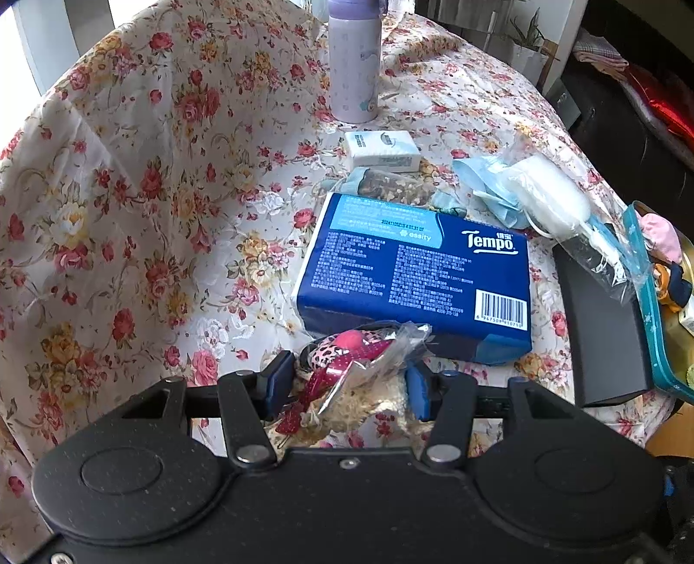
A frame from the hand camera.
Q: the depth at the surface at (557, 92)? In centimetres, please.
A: 82.3 cm
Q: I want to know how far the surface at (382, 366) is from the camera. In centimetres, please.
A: 12.2 cm
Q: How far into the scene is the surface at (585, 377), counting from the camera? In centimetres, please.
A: 20.3 cm
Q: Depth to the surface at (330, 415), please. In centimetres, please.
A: 11.5 cm
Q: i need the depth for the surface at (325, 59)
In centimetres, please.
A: 39.8 cm
